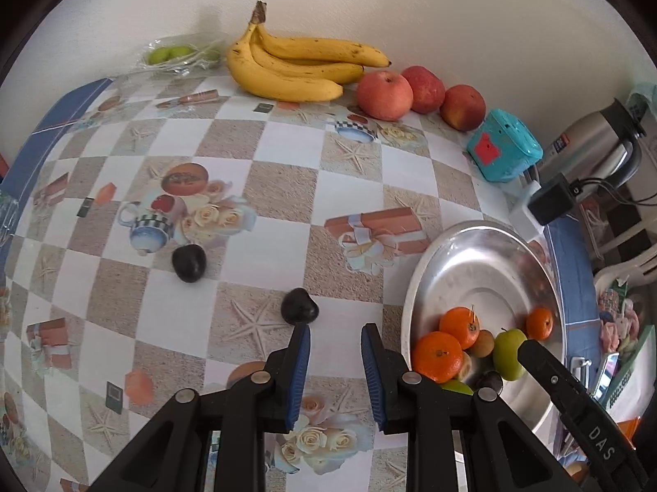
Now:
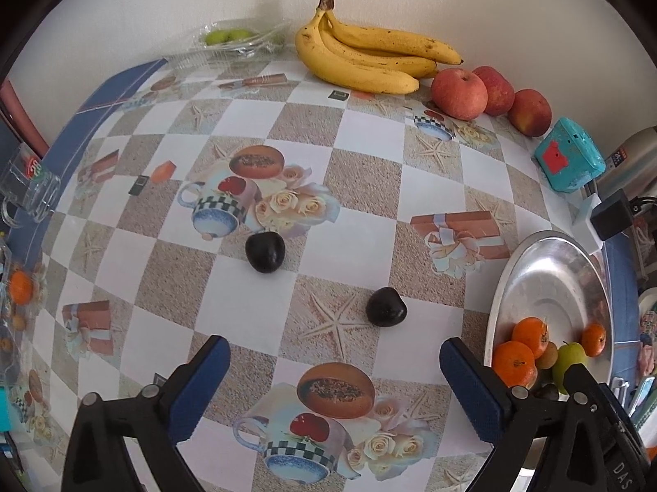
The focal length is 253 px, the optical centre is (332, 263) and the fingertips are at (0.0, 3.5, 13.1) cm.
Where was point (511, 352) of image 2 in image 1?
[433, 342]
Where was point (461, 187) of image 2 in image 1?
[379, 187]
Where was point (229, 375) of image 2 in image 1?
[167, 378]
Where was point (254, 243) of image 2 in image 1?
[178, 256]
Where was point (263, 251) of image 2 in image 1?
[186, 263]
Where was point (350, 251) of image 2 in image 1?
[265, 256]
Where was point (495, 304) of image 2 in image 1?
[409, 297]
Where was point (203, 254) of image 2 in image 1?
[139, 269]
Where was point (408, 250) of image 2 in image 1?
[322, 251]
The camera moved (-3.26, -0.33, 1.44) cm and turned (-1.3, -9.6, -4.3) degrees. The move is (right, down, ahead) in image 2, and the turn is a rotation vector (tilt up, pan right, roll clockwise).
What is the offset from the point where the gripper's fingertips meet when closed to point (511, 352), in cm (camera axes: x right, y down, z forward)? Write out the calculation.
In image 1: (433, 342)
Lens distortion: too large to triangulate
Depth: about 13.8 cm
Right of the camera: about 12.6 cm
Down from the camera: about 6.3 cm
Offset = (right, down, depth) - fingertips = (12.6, 6.3, 13.8) - (0.0, 3.5, 13.1) = (12.6, 2.8, 0.7) cm
Is that point where the fingertips would close? no
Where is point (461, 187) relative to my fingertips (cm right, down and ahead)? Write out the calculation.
In image 1: (379, 187)
Lens distortion: too large to triangulate
Depth: about 21.6 cm
Right of the camera: about 12.5 cm
Down from the camera: about -7.4 cm
Offset = (right, down, depth) - fingertips = (12.5, -7.4, 21.6) - (0.0, 3.5, 13.1) = (12.5, -10.9, 8.5) cm
Is that point where the fingertips would close? no
